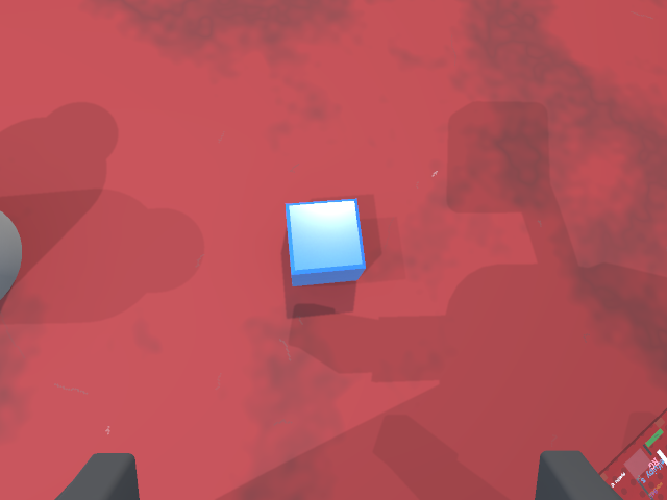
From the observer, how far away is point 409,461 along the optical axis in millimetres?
172

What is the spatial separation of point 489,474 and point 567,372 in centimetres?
5.3

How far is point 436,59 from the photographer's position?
21.8 centimetres

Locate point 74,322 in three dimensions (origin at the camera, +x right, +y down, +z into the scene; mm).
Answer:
(-99, 28, 176)

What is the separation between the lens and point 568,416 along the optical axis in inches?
7.12

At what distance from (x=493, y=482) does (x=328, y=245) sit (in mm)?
111

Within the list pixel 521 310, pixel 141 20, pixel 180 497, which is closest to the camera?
pixel 180 497

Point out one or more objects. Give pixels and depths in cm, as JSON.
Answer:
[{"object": "cube", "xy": [324, 242], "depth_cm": 16.3}]

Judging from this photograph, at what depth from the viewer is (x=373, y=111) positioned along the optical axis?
0.684 ft

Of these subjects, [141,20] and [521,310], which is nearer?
[521,310]

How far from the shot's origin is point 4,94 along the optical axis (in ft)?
0.645

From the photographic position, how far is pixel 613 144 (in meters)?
0.214

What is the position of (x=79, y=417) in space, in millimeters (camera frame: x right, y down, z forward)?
(-92, 61, 168)

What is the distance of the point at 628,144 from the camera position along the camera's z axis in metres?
0.215

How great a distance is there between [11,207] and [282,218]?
0.108m

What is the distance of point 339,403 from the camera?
0.176 metres

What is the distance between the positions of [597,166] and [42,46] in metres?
0.258

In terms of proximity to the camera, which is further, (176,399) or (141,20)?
(141,20)
